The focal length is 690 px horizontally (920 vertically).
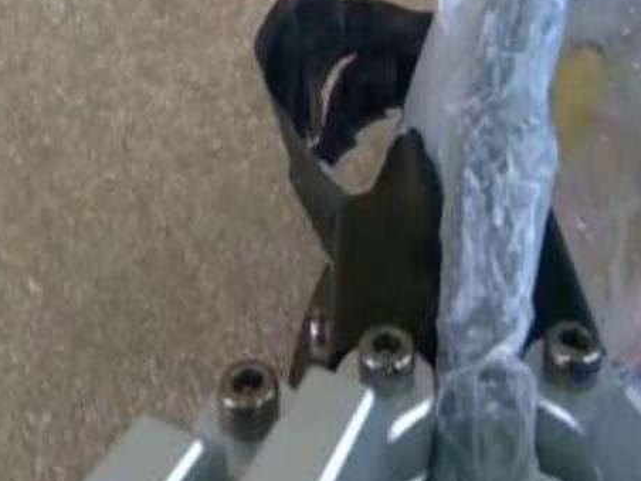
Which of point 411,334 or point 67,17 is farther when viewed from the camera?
point 67,17

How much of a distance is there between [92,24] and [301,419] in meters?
0.375

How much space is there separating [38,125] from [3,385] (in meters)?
0.109

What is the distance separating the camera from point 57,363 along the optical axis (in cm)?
37.5

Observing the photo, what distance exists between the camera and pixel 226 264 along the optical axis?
0.398 meters

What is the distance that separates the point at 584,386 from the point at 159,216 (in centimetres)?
32.9

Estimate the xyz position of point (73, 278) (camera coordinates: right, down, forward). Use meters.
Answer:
(-0.133, 0.015, 0.385)

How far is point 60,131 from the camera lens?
401 millimetres

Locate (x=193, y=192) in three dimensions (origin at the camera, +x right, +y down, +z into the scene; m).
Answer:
(-0.072, -0.021, 0.405)

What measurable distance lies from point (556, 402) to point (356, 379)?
0.028 meters

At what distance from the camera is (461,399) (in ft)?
0.320

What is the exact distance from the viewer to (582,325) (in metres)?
0.105

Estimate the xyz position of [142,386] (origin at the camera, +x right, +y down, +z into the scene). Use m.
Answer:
(-0.094, 0.058, 0.378)

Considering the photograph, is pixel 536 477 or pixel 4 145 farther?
pixel 4 145

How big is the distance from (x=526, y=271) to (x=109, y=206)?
12.98 inches

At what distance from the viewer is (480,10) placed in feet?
0.355

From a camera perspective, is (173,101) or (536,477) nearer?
(536,477)

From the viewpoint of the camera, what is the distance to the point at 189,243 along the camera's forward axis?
398 millimetres

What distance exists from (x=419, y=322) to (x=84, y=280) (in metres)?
0.314

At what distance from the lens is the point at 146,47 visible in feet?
1.374

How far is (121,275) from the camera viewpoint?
0.389 metres
